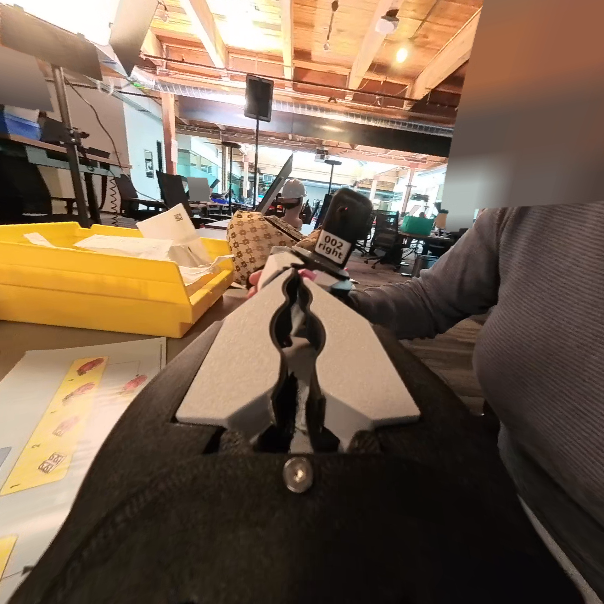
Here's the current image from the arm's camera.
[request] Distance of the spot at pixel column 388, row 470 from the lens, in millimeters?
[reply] 51 mm
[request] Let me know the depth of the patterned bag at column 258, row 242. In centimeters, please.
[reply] 57.5 cm
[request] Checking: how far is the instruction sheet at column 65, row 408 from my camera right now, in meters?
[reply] 0.201 m
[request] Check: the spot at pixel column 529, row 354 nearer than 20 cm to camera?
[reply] no
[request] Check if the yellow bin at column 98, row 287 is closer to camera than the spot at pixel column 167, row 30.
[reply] yes
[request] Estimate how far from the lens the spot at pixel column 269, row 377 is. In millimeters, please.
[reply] 75 mm
